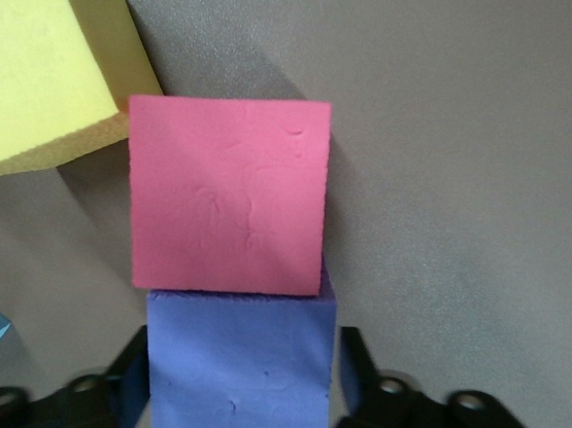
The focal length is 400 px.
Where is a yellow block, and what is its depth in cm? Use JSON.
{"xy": [45, 62], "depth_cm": 11.4}
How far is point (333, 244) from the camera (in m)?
0.182
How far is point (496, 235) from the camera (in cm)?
17.9
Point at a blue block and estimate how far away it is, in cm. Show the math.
Pixel: (240, 361)
Opposite edges: (149, 357), (332, 357)
Size in the image = 332 - 149 = 183 px
True size ~ 5.9 cm
Depth = focal length * true size / size in the image = 400 * 5.9 / 183 = 12.9 cm
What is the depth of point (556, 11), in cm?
16.1
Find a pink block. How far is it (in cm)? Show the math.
Pixel: (228, 173)
Opposite edges: (132, 192), (323, 198)
Size in the image = sqrt((323 - 132)**2 + (198 - 192)**2) = 191 px
True size ~ 5.7 cm
Depth = focal length * true size / size in the image = 400 * 5.7 / 191 = 11.9 cm
